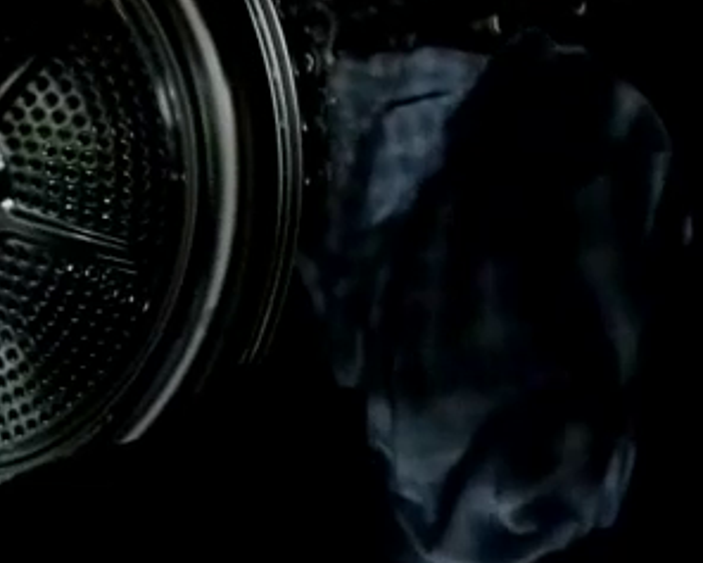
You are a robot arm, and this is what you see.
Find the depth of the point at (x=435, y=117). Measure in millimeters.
About 167 millimeters

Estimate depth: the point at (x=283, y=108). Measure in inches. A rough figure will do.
About 12 inches

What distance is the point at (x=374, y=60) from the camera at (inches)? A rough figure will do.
About 8 inches

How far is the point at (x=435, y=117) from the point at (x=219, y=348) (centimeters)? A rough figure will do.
About 27 centimeters

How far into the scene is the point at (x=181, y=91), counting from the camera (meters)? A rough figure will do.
About 0.28 meters

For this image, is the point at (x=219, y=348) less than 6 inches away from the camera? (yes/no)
No

